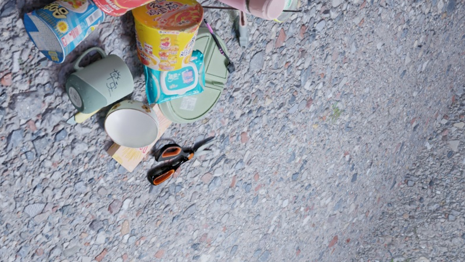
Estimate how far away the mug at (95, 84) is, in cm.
101.6
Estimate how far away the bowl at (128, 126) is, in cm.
112.3
